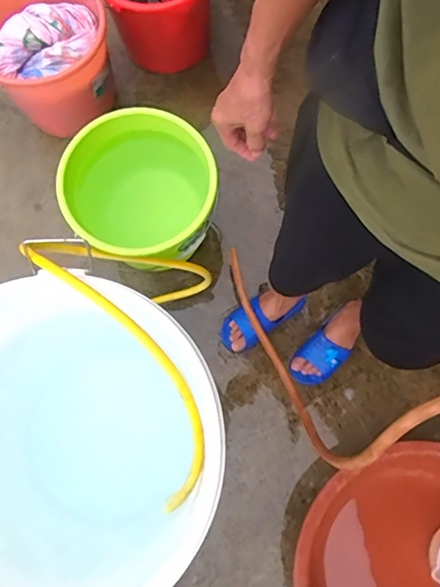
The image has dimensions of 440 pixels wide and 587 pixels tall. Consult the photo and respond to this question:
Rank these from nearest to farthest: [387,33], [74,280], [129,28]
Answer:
[387,33] → [74,280] → [129,28]

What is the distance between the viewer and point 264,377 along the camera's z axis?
1.32m

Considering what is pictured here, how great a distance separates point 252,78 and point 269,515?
1.06 m

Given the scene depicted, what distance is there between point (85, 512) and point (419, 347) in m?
0.68

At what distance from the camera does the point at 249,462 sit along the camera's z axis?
1.28 metres

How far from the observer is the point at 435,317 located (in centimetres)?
87.3

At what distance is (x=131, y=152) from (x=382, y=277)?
27.49 inches

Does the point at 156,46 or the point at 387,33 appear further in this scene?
the point at 156,46

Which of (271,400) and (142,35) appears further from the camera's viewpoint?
(142,35)

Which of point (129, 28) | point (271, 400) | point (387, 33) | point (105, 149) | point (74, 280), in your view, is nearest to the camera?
point (387, 33)

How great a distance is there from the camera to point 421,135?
0.38 metres

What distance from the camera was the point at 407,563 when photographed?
1.18 m

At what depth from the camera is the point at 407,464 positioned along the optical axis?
1229mm

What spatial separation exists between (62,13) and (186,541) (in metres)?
1.20

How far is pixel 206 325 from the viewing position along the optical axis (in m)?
1.44

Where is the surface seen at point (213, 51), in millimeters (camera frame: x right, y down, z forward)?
(-20, -786, 1583)

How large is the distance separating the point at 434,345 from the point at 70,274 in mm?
630

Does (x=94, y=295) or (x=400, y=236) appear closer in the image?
(x=400, y=236)

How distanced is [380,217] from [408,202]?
6.4 cm

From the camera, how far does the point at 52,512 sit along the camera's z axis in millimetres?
944

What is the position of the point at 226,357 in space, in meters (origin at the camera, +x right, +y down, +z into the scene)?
(0.016, 0.164, 1.315)

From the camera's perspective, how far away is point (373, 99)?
1.375ft

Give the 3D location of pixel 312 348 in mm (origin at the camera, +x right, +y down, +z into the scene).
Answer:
(238, 141, 1305)
